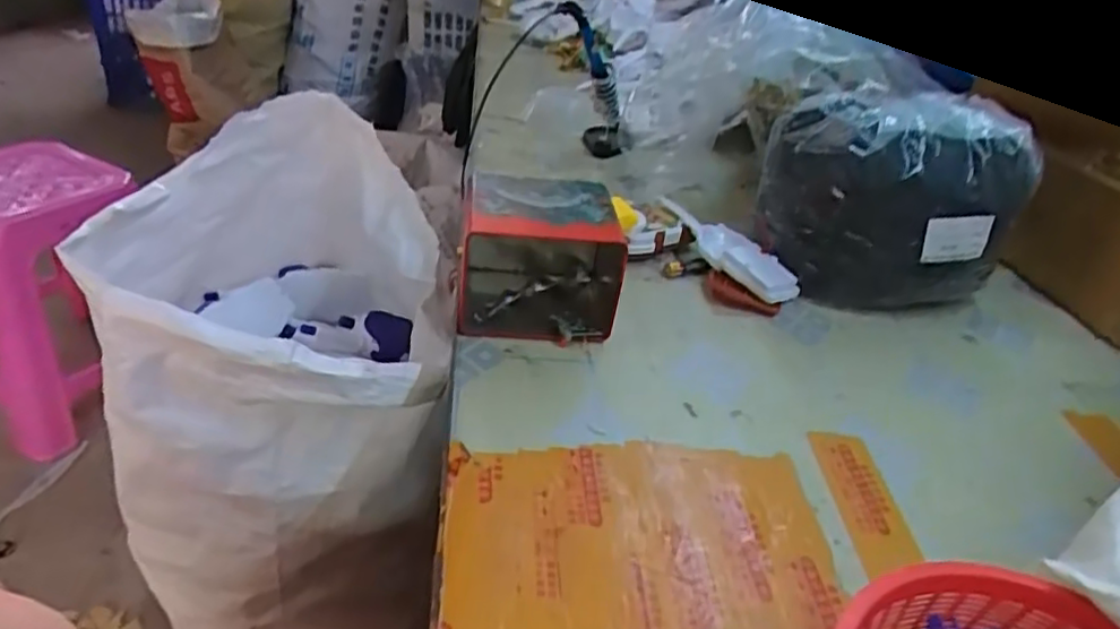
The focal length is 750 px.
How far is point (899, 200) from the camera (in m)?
0.627
